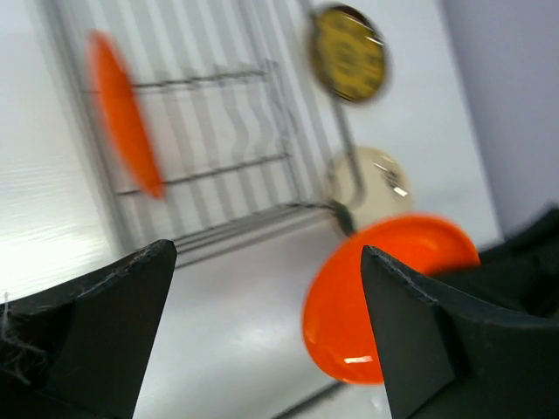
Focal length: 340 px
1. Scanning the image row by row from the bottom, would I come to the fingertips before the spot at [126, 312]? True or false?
false
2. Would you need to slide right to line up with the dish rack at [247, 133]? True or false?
false
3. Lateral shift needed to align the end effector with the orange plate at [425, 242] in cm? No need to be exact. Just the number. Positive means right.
+12
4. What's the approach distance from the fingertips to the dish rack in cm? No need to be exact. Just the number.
27
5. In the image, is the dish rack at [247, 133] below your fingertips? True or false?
false
